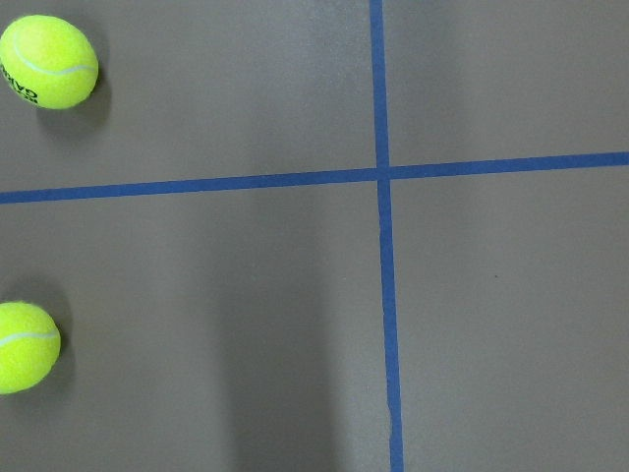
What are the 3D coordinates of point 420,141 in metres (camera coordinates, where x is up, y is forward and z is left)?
(0.073, 0.356, -0.083)

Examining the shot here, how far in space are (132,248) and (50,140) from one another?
0.392 ft

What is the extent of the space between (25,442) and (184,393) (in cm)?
15.0

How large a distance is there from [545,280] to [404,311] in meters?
0.109

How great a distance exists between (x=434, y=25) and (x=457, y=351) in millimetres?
256

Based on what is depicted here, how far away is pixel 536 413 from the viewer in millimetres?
344

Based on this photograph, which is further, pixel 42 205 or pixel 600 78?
pixel 42 205

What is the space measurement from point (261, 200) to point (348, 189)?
7.1 centimetres

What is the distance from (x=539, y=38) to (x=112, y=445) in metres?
0.475

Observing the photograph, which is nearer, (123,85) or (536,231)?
(536,231)

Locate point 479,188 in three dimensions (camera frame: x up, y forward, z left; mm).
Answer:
(36, 351, -127)

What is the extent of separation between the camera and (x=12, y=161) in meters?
0.393

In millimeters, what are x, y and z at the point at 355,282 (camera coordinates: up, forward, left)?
(-38, 360, -32)

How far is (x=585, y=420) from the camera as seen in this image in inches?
13.39

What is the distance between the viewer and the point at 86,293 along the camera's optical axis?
38.3cm

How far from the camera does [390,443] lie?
0.355 meters

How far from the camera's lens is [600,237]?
341mm

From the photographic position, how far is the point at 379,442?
35.6 cm

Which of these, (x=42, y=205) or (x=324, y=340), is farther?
(x=42, y=205)

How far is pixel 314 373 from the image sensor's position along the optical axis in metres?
0.362

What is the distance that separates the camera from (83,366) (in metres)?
0.383
